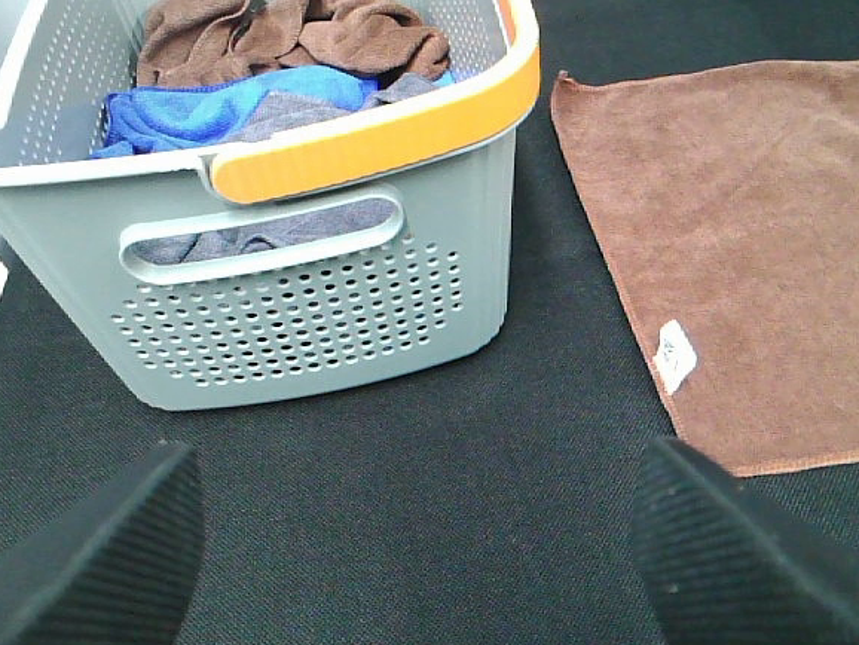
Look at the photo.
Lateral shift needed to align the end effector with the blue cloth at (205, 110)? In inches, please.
left 5.2
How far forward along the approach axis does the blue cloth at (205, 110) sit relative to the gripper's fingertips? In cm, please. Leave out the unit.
39.9
